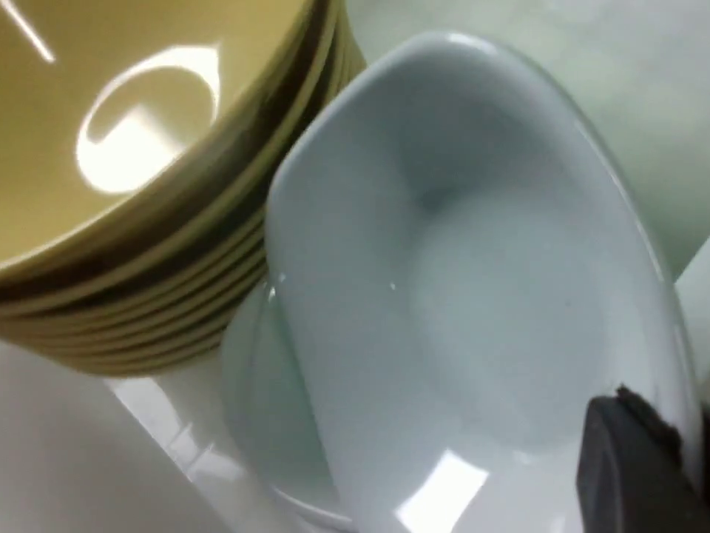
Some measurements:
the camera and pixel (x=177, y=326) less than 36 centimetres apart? Yep
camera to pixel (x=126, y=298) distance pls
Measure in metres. 0.230
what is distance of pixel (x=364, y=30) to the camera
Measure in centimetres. 49.0
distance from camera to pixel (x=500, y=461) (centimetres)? 17.1
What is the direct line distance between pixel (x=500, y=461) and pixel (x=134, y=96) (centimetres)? 23.9
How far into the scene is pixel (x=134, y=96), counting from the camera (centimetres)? 31.8
